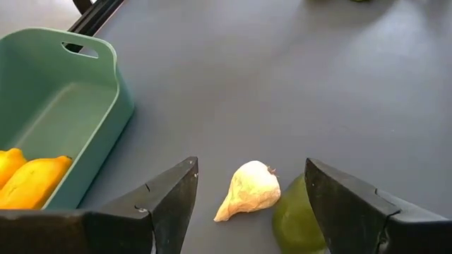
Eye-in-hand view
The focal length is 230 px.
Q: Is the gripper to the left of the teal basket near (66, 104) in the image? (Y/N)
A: N
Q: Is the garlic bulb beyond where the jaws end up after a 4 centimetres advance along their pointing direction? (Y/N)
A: Y
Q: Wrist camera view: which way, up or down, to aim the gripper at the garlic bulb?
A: Down
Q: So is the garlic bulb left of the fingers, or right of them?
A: Right
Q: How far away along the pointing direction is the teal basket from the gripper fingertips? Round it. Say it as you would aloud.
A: Eighteen centimetres
